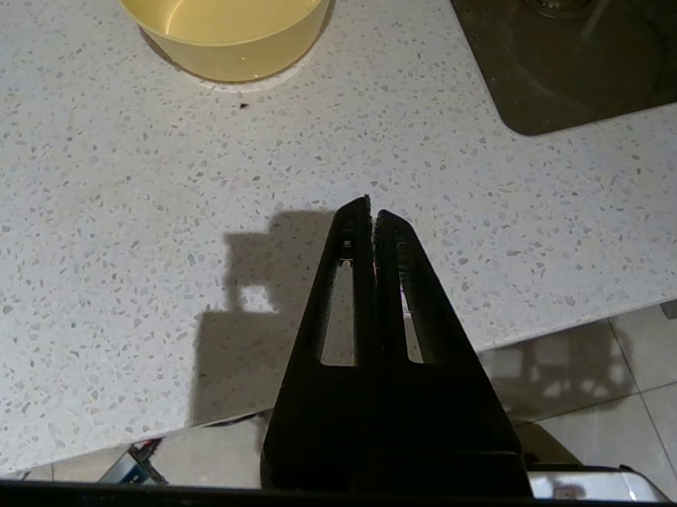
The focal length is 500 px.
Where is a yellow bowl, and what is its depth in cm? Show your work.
Location: (225, 13)
Endpoints: (136, 21), (324, 21)
Apparent size = 324 - 136 = 188 px
True size ≈ 10.2 cm
Distance from the camera = focal length × true size / apparent size = 500 × 10.2 / 188 = 27.1 cm
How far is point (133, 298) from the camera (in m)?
0.24
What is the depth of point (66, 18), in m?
0.30
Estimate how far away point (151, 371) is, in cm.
23.4
